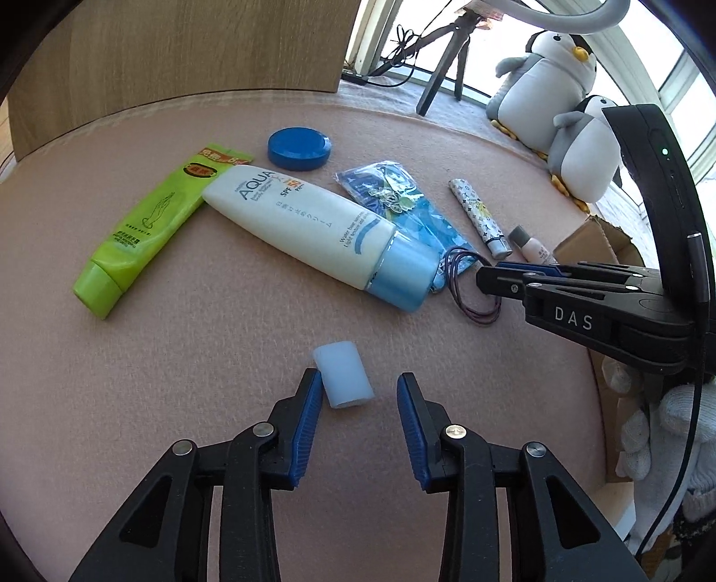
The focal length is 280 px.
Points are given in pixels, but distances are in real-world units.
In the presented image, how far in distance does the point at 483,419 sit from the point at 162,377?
0.574 feet

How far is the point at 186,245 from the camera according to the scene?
13.8 cm

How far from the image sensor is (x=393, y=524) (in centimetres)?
10.4

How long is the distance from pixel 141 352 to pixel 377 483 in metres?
0.14

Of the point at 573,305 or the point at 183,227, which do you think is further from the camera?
the point at 183,227

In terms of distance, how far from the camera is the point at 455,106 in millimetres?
365

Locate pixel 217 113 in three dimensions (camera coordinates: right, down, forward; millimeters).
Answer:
(-145, -194, 202)

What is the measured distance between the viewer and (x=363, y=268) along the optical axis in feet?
0.44

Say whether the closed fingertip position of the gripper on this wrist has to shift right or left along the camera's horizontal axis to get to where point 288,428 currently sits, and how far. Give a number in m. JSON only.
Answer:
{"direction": "left", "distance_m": 0.022}

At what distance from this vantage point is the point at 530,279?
118mm

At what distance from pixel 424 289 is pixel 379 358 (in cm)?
4.2

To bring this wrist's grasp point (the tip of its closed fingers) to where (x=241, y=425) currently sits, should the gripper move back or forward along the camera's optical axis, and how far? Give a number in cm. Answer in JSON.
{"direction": "back", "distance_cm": 2.1}

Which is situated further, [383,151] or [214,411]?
[383,151]

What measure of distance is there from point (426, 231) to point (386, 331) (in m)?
0.08

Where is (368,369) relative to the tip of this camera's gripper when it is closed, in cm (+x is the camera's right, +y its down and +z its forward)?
(0.5, -0.3, 0.6)

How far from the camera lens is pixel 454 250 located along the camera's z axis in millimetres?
182

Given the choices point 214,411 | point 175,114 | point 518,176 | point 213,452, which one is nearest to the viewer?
point 213,452

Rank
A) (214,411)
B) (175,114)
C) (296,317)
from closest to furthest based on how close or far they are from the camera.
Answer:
(214,411)
(296,317)
(175,114)

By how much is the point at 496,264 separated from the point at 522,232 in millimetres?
50

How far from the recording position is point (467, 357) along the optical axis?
0.15m

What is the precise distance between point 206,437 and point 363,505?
79mm

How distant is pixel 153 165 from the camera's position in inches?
6.16

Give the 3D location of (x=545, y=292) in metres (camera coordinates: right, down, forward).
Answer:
(0.075, -0.005, 0.093)

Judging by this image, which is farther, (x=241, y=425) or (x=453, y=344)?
(x=453, y=344)

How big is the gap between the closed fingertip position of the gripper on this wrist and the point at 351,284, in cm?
4.7

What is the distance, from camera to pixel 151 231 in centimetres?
12.0

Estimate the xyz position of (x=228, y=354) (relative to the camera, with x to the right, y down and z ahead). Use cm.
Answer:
(-6.3, 2.3, 12.1)
